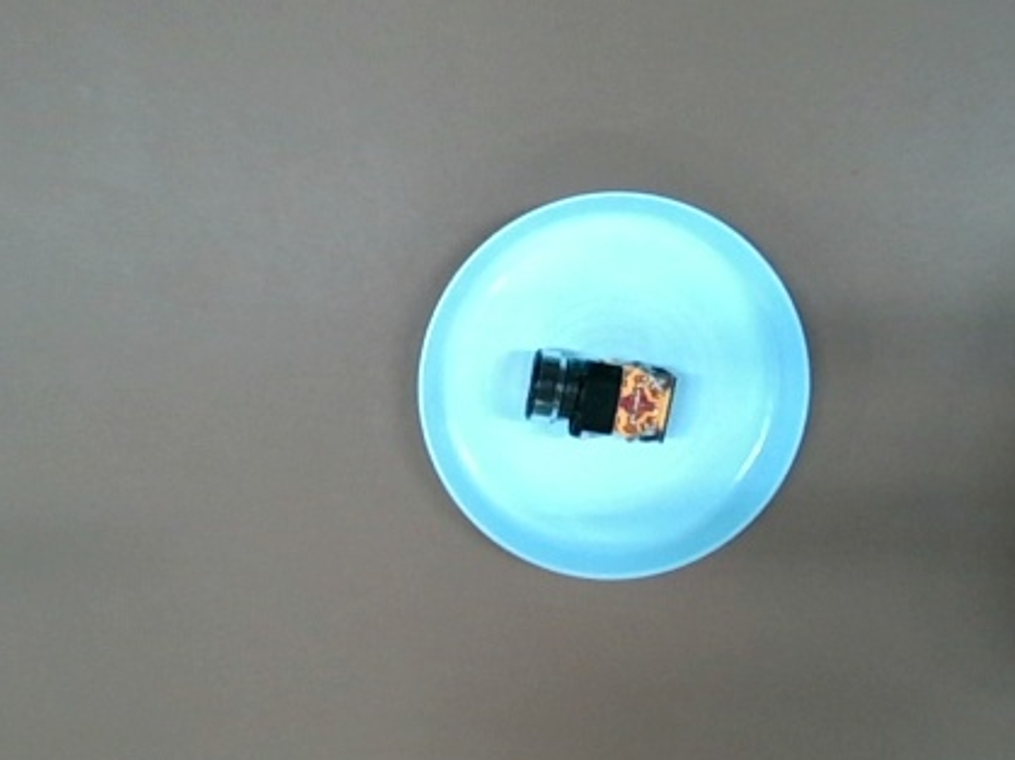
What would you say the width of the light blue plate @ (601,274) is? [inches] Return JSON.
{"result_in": 7.3}
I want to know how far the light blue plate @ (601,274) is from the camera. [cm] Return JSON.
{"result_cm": 44.9}
